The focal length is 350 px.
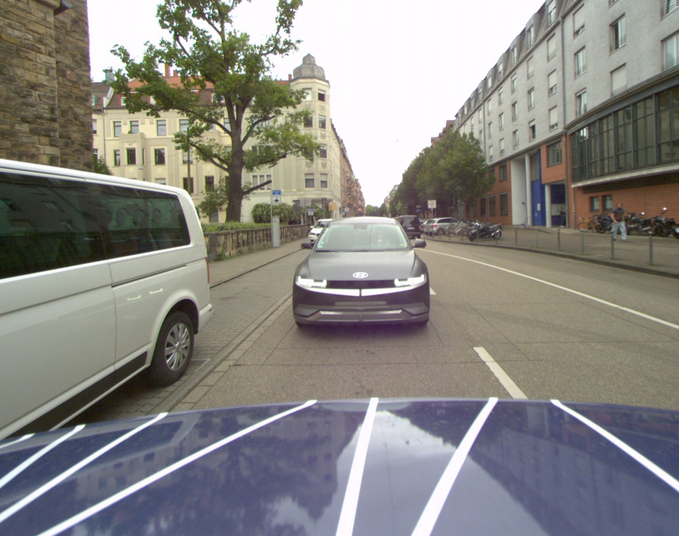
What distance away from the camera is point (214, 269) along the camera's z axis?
12.3 m

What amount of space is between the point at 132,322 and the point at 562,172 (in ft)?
94.5

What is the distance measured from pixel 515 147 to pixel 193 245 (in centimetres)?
3592

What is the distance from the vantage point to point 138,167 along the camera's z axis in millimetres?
43838

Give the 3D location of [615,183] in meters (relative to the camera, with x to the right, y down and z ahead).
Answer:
(16.30, -4.90, 18.62)

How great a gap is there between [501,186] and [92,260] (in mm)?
39922

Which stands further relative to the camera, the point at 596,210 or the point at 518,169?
the point at 518,169

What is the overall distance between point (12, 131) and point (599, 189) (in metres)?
26.4

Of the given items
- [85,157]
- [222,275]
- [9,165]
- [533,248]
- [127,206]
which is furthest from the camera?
[533,248]

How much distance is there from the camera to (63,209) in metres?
2.55

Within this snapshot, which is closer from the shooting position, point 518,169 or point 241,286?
point 241,286

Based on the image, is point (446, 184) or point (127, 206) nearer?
point (127, 206)

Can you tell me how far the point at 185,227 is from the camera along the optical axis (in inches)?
159

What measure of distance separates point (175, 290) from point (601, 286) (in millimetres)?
8953

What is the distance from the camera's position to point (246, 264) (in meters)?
13.6

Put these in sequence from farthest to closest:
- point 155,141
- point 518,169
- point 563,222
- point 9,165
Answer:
point 155,141, point 518,169, point 563,222, point 9,165

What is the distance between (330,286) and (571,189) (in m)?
25.7

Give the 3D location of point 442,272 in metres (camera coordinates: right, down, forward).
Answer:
(3.20, 0.13, 10.56)

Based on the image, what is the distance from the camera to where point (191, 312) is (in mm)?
4002

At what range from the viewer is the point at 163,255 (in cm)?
361

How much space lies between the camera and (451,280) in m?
9.27

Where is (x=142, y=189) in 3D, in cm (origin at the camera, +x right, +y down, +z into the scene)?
(-2329, -964, 4419)

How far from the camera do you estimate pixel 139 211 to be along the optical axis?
3.28 metres
